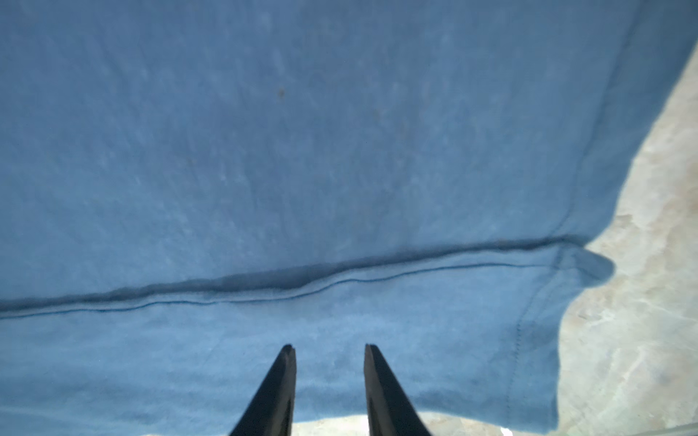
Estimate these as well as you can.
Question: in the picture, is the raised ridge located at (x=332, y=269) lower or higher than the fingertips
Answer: In the picture, the raised ridge located at (x=332, y=269) appears higher than the fingertips.

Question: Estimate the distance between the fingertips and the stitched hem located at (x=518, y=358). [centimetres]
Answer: Right now, the stitched hem located at (x=518, y=358) is 11.1 cm from the gripper tips.

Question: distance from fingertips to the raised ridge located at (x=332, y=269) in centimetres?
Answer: Right now, the raised ridge located at (x=332, y=269) is 3.2 cm from the gripper tips.

